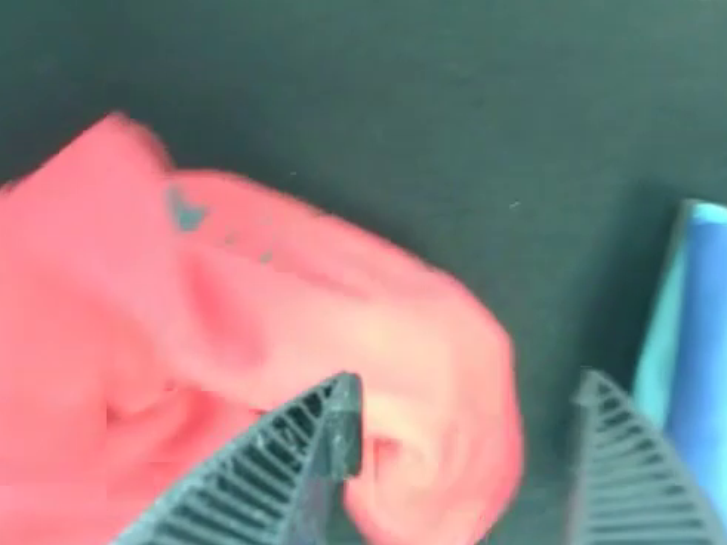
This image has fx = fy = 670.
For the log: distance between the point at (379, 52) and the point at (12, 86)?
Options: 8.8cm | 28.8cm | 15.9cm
15.9cm
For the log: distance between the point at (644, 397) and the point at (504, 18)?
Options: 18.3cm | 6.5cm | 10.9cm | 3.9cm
18.3cm
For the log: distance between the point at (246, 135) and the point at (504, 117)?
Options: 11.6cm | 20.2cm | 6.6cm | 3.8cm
11.6cm
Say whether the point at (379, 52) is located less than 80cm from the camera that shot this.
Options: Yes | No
Yes
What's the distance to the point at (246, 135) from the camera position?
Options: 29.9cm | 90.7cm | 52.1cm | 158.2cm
29.9cm
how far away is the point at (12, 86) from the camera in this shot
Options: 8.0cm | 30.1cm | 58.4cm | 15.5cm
30.1cm
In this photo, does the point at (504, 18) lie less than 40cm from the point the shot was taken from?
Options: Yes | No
Yes
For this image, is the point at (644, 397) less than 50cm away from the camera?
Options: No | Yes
Yes
